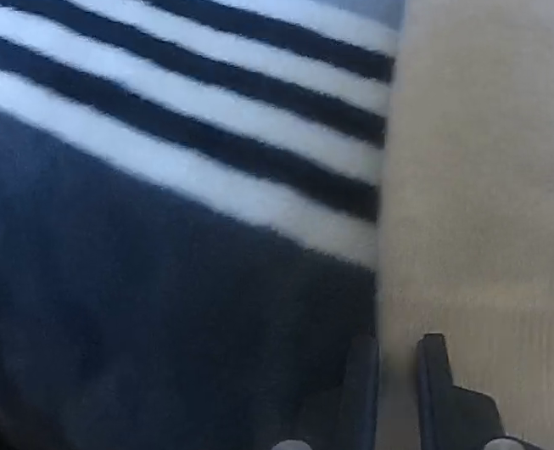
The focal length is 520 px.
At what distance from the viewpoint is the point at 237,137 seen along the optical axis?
0.492ft

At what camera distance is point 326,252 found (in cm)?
14.1

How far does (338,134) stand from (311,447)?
0.327 ft

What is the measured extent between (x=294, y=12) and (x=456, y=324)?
11.6 centimetres

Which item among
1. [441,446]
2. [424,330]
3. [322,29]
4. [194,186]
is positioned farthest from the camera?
[322,29]

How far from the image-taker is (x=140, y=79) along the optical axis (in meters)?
0.153

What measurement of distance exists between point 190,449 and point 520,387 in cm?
8.5

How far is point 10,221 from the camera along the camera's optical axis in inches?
5.21

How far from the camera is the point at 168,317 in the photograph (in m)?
0.131

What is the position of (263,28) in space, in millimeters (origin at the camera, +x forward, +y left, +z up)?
(166, 7, 65)

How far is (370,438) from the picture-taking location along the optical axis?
8.1cm

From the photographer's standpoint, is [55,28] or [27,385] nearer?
[27,385]

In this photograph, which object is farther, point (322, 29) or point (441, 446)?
point (322, 29)

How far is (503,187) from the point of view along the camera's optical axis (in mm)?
128

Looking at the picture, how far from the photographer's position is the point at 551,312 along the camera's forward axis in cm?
12.1

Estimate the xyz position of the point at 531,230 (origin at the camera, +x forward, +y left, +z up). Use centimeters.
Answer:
(12.6, -6.7, -0.2)

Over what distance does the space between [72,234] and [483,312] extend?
0.109 metres

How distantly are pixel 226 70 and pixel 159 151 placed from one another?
34 mm

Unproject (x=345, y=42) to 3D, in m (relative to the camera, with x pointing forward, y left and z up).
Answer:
(0.168, -0.022, 0.062)

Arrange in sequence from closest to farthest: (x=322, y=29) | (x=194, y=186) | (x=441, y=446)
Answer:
1. (x=441, y=446)
2. (x=194, y=186)
3. (x=322, y=29)

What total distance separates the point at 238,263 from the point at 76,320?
0.152 ft

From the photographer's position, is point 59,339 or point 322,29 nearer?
point 59,339

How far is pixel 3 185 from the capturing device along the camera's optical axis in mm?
135
